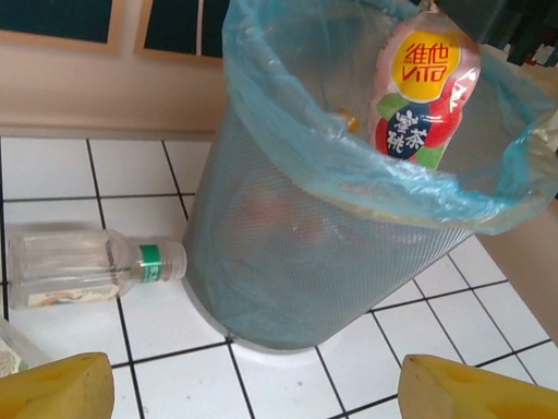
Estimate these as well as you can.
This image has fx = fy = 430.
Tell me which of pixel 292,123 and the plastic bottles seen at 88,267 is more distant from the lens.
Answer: plastic bottles seen at 88,267
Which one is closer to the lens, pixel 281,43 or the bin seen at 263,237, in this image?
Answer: bin seen at 263,237
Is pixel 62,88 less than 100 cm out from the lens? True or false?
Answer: True.
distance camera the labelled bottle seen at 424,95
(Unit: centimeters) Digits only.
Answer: 28.5
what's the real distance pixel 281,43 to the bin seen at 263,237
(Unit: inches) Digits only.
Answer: 7.2
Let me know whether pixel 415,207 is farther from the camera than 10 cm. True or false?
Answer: True.
